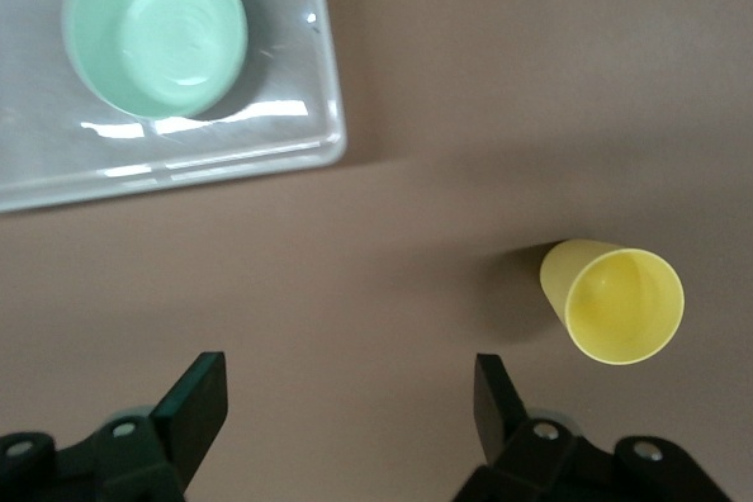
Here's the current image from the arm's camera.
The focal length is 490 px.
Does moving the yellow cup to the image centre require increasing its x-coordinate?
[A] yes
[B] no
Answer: B
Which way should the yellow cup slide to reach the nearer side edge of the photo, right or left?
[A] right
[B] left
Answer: A
